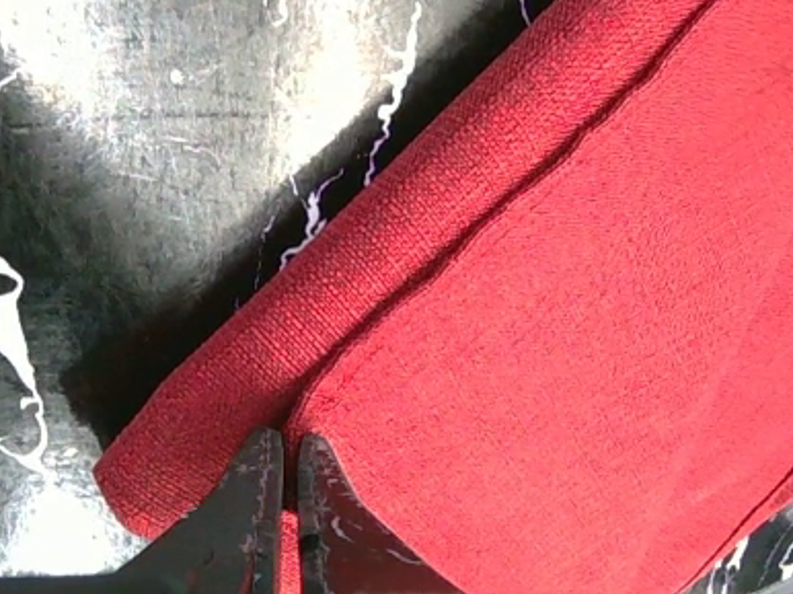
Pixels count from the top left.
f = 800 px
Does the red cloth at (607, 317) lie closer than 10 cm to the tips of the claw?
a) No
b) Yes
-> b) Yes
